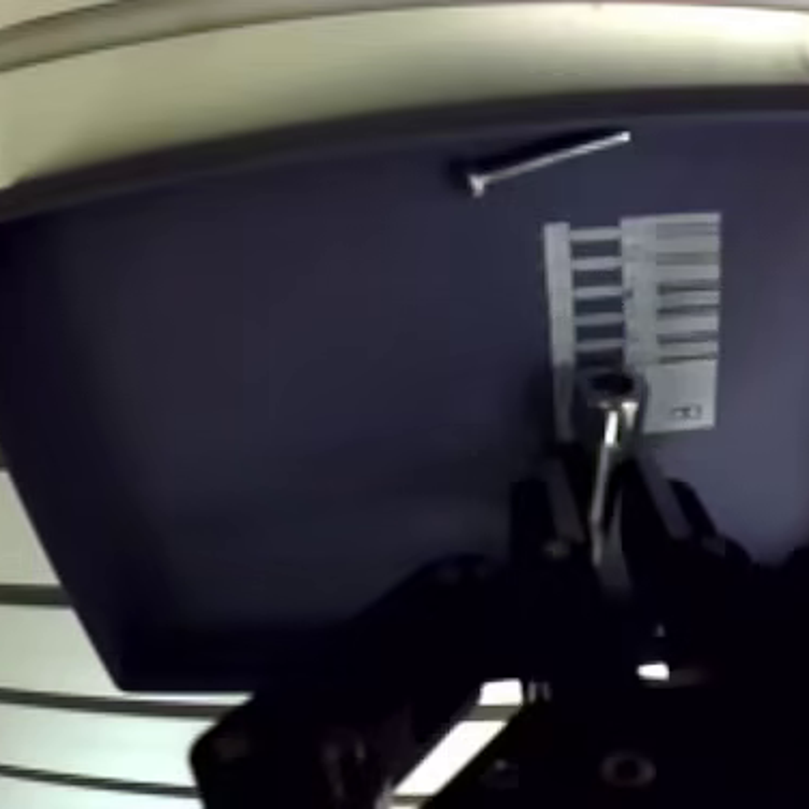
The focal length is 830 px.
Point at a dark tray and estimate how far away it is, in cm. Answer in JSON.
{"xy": [235, 388], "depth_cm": 17.6}
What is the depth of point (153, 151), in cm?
15.0
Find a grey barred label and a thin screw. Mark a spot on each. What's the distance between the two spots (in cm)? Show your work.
Grey barred label: at (642, 291), depth ≈ 16.4 cm
Thin screw: at (547, 158), depth ≈ 14.6 cm
Gap in the image plane ≈ 3.0 cm
Depth gap = 16.4 - 14.6 = 1.8 cm
Distance = sqrt(gap in the image plane^2 + depth gap^2) = sqrt(3.0^2 + 1.8^2) = 3.5 cm
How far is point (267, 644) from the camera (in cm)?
20.2
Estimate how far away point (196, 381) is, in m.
0.175
